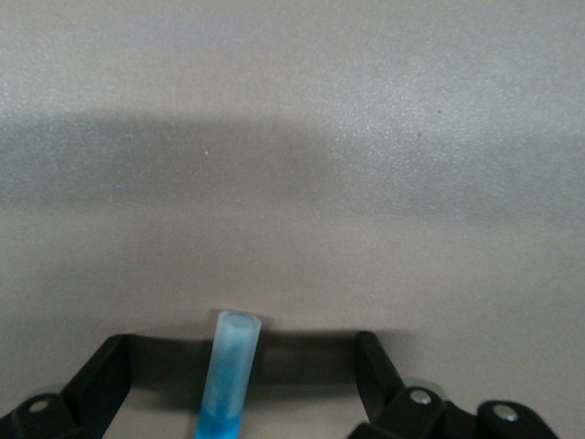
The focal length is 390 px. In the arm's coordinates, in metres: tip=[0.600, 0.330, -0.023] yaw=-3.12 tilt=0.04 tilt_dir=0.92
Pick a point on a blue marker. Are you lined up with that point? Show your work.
Blue marker: pixel (239, 329)
Spot straight below the gripper: (243, 341)
Error right in the picture ≈ 0.001 m
Error up in the picture ≈ 0.019 m
Picture right, in the arm's axes = (cos(yaw), sin(yaw)) = (cos(-3.12), sin(-3.12)) = (-1.000, -0.022)
Picture up, in the arm's axes = (-sin(yaw), cos(yaw)) = (0.022, -1.000)
Move = error right · picture right + error up · picture up = 0.001 · (-1.000, -0.022) + 0.019 · (0.022, -1.000) = (-0.001, -0.019) m
New position = tip + move = (0.600, 0.330) + (-0.001, -0.019) = (0.599, 0.311) m
Distance to move = √((-0.001)² + (-0.019)²) = 0.019 m
Lined up (within 0.02 m)? 0.019 < 0.02, so yes
